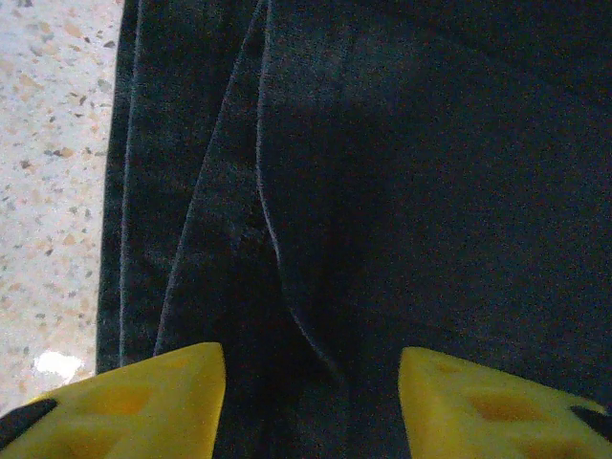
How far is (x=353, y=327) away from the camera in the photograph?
0.120 m

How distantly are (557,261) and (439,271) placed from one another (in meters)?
0.045

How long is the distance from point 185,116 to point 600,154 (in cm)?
14.0

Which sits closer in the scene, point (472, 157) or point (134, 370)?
point (134, 370)

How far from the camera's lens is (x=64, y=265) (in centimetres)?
10.5

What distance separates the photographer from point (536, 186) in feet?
0.415

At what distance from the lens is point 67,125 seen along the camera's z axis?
0.101 meters

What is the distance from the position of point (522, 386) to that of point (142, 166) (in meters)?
0.104

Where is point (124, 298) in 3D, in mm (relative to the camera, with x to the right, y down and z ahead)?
(-51, 19, 103)

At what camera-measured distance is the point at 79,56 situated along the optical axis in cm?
9.9

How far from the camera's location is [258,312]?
0.361ft

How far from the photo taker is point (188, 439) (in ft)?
0.229

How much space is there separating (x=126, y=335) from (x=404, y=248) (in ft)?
0.286

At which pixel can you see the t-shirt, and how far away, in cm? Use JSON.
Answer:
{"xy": [402, 172], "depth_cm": 11.7}

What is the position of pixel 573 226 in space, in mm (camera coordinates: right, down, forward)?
(95, -1, 131)

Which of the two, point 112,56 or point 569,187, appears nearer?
point 112,56

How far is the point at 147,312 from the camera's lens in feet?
0.337

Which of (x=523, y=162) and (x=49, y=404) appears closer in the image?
(x=49, y=404)
